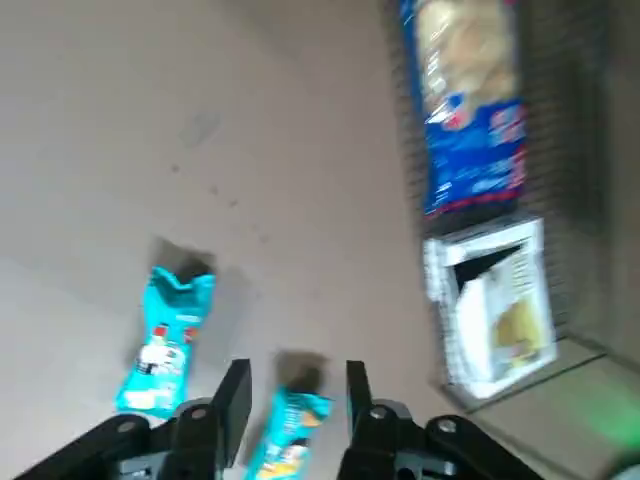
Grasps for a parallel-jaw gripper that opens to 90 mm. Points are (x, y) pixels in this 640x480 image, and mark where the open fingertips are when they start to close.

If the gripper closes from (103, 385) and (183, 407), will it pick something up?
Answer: No

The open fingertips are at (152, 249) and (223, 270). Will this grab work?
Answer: No

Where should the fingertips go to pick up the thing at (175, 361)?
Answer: [[133, 332], [205, 343]]

